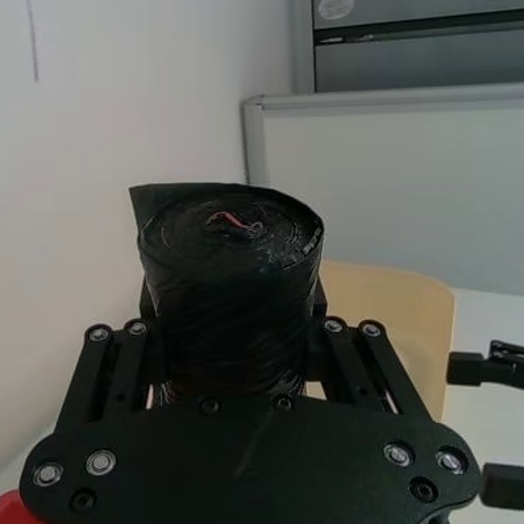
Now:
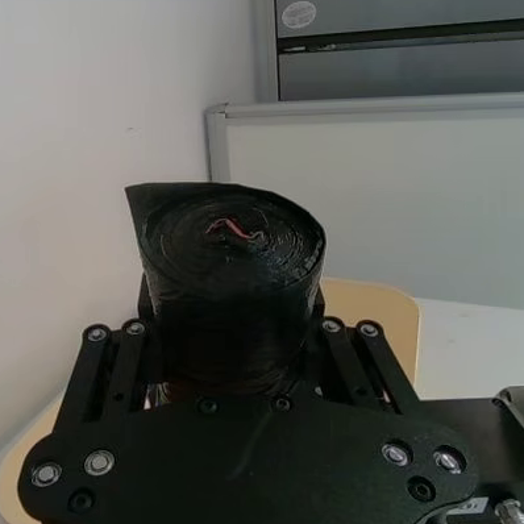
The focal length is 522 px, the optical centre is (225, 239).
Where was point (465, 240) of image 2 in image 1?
[504, 231]
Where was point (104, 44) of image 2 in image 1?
[146, 38]
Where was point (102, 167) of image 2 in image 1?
[143, 158]
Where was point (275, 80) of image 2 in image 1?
[312, 72]
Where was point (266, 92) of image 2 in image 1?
[302, 84]
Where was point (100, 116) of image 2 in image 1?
[142, 109]
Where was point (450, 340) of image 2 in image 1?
[486, 330]
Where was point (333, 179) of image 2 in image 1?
[370, 170]
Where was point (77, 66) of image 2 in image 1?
[120, 61]
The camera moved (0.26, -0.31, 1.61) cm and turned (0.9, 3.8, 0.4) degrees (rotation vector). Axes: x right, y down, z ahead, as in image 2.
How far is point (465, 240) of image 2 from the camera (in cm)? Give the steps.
Same point in image 1: (504, 231)
Lens distortion: small
Corrected for the turn = (504, 231) rotated by (-0.9, -3.8, -0.4) degrees = (461, 238)
Parallax in x = 461 - 465 = -4 px, too small to triangulate
Depth ≈ 74.7 cm
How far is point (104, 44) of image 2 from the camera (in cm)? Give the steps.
Same point in image 1: (146, 38)
Lens distortion: small
Corrected for the turn = (146, 38) rotated by (-0.9, -3.8, -0.4) degrees = (109, 46)
Parallax in x = 109 - 104 = 5 px, too small to triangulate
Depth ≈ 57.7 cm
